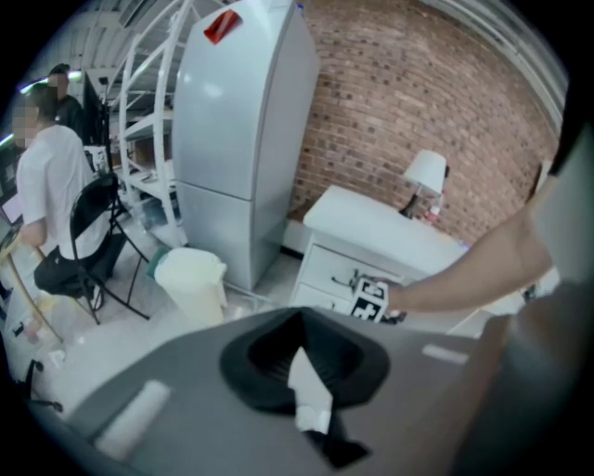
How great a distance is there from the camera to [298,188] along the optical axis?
1004mm

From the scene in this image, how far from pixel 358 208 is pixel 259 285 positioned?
837 mm

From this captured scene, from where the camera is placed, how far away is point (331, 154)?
0.817 m

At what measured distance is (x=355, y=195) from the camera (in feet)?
2.338

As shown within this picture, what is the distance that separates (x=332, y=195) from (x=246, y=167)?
36.9 cm

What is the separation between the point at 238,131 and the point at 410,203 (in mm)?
849

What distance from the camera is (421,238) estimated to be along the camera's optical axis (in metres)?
0.462

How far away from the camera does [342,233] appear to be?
327mm

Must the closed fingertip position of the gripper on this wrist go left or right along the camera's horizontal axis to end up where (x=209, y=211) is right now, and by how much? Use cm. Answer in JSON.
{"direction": "left", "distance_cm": 41.9}

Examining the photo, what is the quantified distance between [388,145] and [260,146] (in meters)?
0.779

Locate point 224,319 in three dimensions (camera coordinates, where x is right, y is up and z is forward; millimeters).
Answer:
(-447, -491, 724)

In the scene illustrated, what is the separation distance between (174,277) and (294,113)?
90.9 cm

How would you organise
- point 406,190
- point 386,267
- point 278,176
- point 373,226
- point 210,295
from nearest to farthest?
point 386,267, point 373,226, point 210,295, point 278,176, point 406,190

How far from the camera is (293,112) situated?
51.1 cm

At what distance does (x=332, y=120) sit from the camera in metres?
0.704

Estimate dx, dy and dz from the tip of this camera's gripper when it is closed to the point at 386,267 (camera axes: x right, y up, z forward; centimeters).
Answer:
(24.0, -2.6, 23.7)

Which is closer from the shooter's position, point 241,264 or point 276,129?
point 276,129

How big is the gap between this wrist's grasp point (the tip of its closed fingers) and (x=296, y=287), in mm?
453

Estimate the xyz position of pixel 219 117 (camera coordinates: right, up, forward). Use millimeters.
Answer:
(-268, 415, 352)

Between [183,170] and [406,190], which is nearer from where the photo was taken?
[183,170]

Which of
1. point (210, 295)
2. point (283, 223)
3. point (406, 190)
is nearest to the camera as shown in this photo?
point (210, 295)

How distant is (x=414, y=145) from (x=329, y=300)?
3.334 feet

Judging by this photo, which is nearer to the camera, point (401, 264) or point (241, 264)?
point (401, 264)

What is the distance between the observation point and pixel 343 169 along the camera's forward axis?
0.841 meters

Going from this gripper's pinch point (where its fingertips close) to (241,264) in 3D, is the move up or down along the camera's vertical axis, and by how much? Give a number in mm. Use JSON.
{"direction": "down", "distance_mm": 83}

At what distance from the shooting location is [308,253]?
43.9 centimetres

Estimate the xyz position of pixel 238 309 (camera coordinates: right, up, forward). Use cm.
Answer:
(-37.4, -45.0, 79.9)
